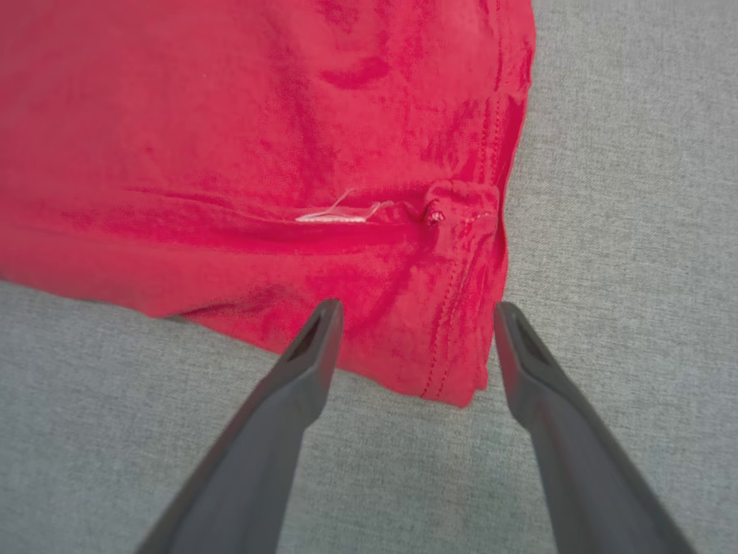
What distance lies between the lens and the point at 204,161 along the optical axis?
17.5 centimetres

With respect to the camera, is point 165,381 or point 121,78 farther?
point 121,78

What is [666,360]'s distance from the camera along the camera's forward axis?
0.441 ft

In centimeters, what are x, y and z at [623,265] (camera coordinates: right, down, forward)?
(10.4, -0.4, 14.5)

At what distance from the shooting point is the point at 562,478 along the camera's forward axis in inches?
2.44

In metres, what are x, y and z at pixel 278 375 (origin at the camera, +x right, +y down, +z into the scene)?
(-0.019, 0.021, 0.081)

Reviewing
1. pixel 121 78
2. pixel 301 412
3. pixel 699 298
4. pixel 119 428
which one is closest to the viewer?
pixel 301 412

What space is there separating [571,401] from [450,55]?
163 mm

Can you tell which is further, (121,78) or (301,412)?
(121,78)

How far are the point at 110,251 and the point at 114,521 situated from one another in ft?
0.36

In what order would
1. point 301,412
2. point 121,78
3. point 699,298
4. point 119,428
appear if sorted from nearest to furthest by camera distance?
point 301,412
point 699,298
point 119,428
point 121,78

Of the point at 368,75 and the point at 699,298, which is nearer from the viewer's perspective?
the point at 699,298

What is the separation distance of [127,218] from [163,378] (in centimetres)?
7.2

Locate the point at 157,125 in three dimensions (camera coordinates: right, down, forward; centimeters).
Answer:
(-9.8, -7.1, 18.2)

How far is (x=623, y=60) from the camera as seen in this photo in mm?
170

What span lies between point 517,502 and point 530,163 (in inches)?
5.38

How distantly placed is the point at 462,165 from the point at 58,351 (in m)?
0.19

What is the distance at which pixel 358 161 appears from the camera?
0.16 meters

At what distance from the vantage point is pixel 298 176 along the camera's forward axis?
16.8 cm

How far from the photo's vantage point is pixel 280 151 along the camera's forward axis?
0.17 m

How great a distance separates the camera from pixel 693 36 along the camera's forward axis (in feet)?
0.56

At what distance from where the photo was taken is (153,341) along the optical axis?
0.540ft

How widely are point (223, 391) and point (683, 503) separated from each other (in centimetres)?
18.0
